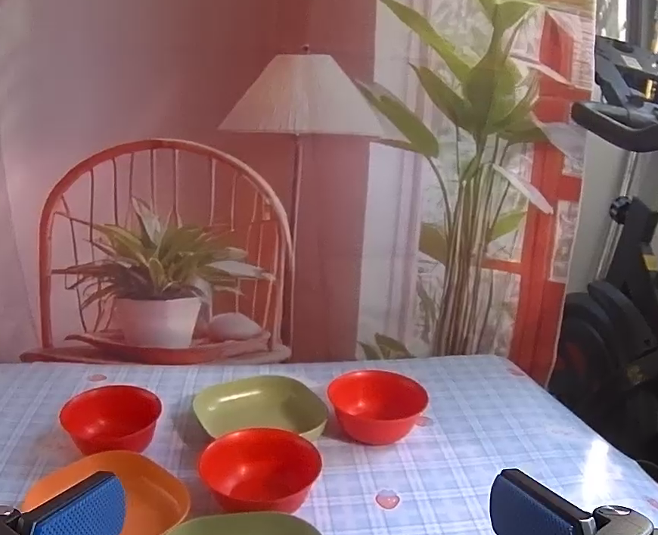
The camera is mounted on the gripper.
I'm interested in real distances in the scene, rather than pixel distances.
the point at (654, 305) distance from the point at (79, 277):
97.7 centimeters
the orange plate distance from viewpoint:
50.5 centimeters
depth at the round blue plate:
Not in the image
